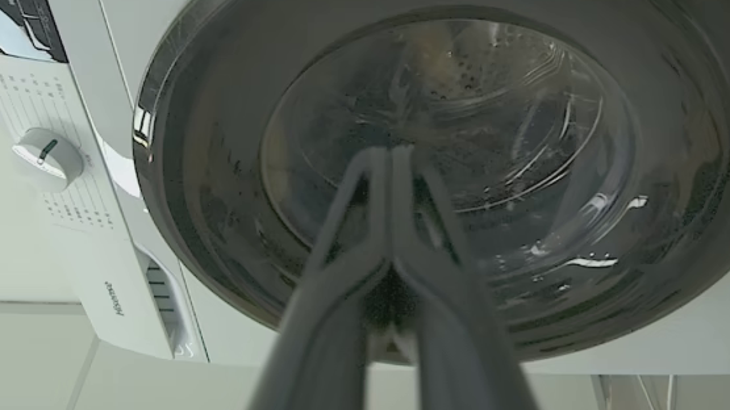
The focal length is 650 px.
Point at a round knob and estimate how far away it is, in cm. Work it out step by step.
Position in the image: (45, 149)
Endpoints: (22, 136), (72, 181)
Apparent size = √((72 − 22)² + (181 − 136)²) = 67 px
Real size ≈ 5.3 cm
Distance = focal length × real size ÷ apparent size = 650 × 5.3 ÷ 67 = 51.4 cm
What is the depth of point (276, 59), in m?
0.429
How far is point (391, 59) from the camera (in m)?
0.468
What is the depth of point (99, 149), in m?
0.534
